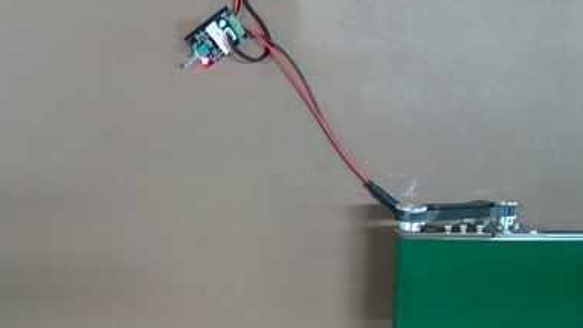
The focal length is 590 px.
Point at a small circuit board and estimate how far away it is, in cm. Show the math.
Pixel: (220, 32)
Endpoints: (181, 64), (237, 21)
Size in the image = √((237 - 181)² + (64 - 21)²) = 71 px
Real size ≈ 6.4 cm
Depth = focal length · real size / size in the image = 590 · 6.4 / 71 = 53.2 cm
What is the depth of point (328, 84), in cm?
56.2
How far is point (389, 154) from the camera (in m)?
0.57
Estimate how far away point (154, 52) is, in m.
0.55
